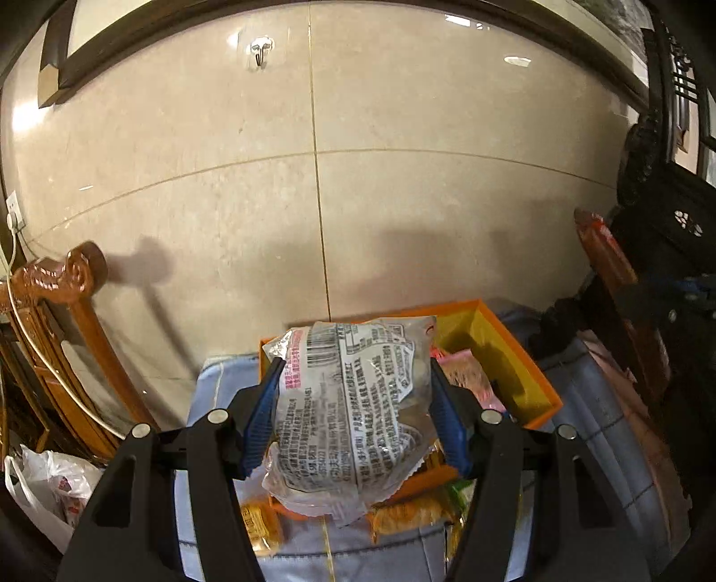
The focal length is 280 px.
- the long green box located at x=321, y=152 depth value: no long green box in this image
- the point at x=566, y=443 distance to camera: 53 mm
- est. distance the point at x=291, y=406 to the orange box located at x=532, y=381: 328 mm
